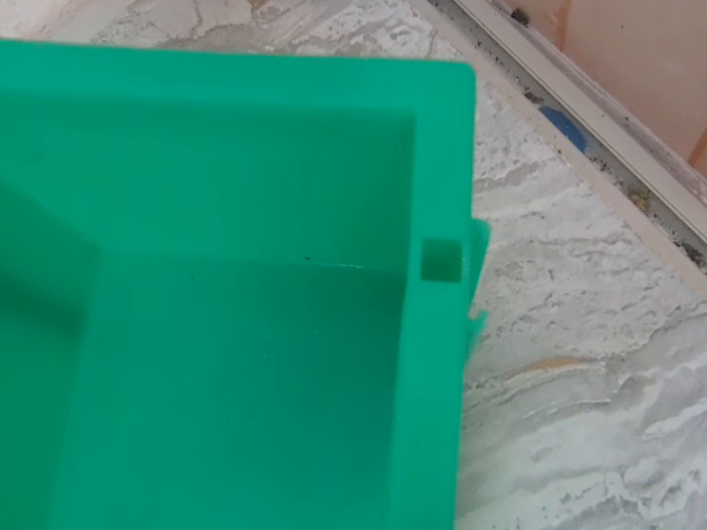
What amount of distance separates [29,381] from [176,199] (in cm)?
5.8

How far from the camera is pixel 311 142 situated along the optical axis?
0.115 meters

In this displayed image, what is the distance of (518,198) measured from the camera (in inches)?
6.70

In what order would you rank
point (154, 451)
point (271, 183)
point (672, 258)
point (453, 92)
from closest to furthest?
point (453, 92), point (271, 183), point (154, 451), point (672, 258)

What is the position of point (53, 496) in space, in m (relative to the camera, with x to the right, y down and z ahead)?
(-0.079, 0.058, 0.151)

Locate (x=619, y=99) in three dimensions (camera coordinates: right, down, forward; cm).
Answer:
(11.0, -6.3, 22.4)

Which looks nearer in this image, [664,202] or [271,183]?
[271,183]

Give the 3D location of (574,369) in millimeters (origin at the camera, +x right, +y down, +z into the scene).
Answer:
(63, 28, 149)

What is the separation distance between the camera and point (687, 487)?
13.2 centimetres

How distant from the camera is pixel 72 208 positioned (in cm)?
15.0

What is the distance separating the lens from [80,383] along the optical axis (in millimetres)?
159

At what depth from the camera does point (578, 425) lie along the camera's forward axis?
0.144 m

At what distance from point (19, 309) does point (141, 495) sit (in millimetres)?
53

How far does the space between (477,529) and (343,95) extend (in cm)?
10.9

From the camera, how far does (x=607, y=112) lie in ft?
0.746

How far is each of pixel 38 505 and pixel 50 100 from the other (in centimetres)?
9.5

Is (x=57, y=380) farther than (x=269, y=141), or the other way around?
(x=57, y=380)

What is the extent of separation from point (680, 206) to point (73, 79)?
199 millimetres

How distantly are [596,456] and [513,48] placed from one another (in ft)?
0.557

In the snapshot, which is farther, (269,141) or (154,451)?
(154,451)

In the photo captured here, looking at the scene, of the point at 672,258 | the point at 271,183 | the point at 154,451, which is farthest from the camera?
the point at 672,258

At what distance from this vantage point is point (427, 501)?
78 millimetres

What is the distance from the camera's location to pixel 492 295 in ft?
0.533
